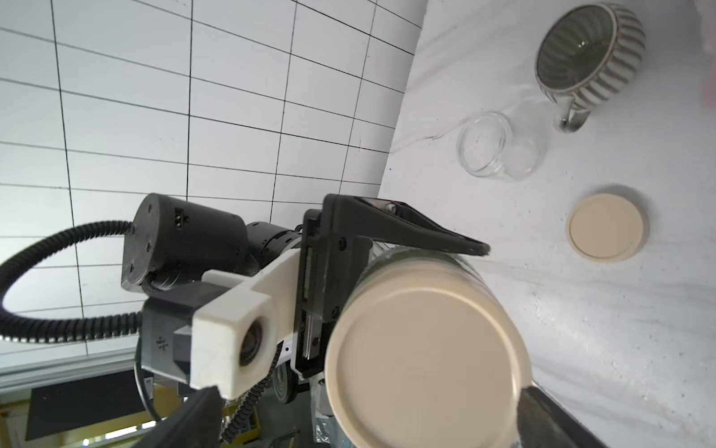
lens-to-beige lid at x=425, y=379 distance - 11.5 cm
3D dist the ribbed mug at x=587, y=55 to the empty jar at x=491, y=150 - 15.1 cm
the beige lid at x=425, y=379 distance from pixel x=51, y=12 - 65.2 cm
